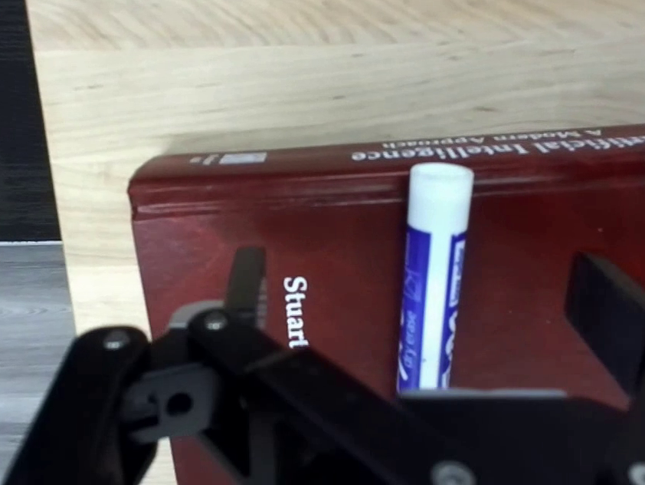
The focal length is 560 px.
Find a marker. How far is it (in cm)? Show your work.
Position in the image: (437, 277)
Edges: (404, 276), (460, 280)
Span in pixels = sqrt((460 - 404)^2 + (280 - 276)^2) = 56 px
Actual span: about 1.7 cm
Distance = focal length * actual span / span in pixels = 560 * 1.7 / 56 = 17.0 cm
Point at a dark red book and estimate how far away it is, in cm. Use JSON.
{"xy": [525, 255], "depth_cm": 18.8}
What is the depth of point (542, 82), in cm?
21.1
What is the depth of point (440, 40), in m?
0.207
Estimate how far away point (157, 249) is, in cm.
18.6
